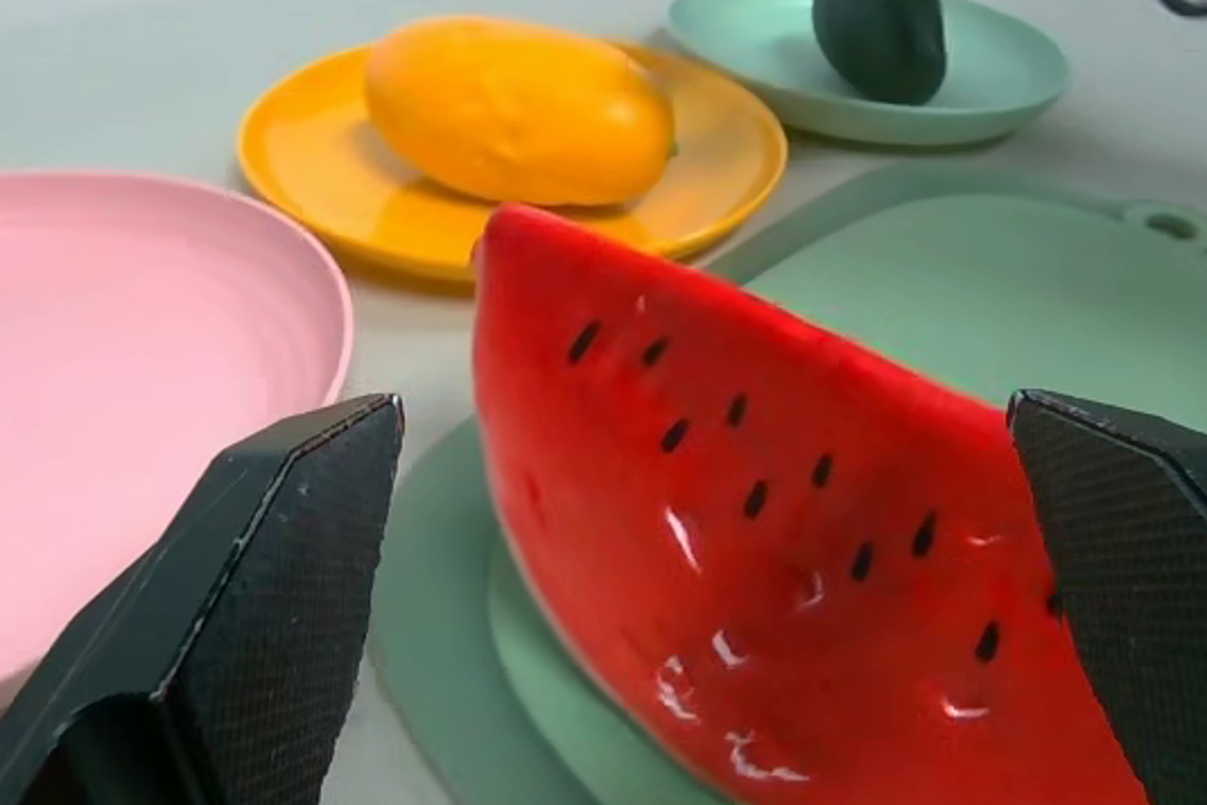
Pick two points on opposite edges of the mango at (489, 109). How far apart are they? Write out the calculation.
Actual size ≈ 10.4 cm
Edge pixels: (364, 98), (674, 126)
Size in pixels = √((674 − 364)² + (126 − 98)²) = 311 px
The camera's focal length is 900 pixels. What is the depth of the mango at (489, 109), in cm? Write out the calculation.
Distance from the camera = focal length × actual size / size in pixels = 900 × 10.4 / 311 = 30.1 cm
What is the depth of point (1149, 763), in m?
0.075
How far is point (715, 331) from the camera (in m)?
0.136
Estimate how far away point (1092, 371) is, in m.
0.251
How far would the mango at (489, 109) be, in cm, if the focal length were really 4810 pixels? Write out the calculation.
Distance from the camera = focal length × actual size / size in pixels = 4810 × 10.4 / 311 = 160.8 cm
